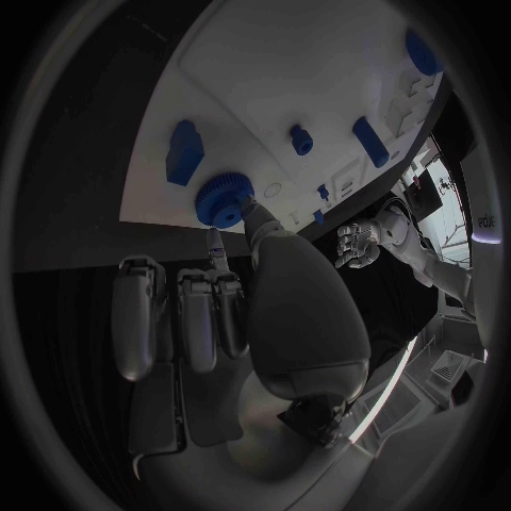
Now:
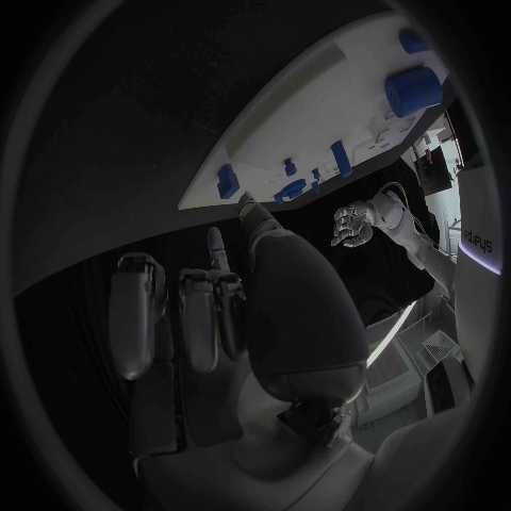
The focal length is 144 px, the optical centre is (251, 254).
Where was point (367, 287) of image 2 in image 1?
[371, 326]
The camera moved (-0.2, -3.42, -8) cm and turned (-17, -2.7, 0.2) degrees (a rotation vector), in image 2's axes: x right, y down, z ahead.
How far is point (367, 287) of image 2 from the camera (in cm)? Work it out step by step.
Match in image 1: (371, 326)
Lens distortion: too large to triangulate
Estimated depth ~ 100.8 cm
